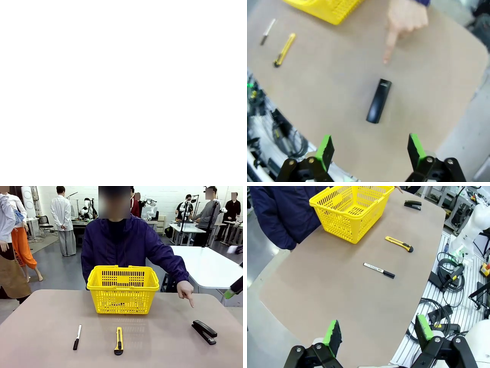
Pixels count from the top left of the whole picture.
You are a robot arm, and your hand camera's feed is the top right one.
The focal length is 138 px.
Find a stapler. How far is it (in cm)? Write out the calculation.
Location: (378, 100)
Edges: (371, 123), (386, 80)
Size in the image = √((386 − 371)² + (123 − 80)²) = 46 px
Actual size ≈ 11.1 cm
Distance from the camera = focal length × actual size / size in the image = 138 × 11.1 / 46 = 33.3 cm
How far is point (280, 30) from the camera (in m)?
0.444
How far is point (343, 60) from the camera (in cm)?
39.2
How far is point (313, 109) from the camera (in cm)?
40.6
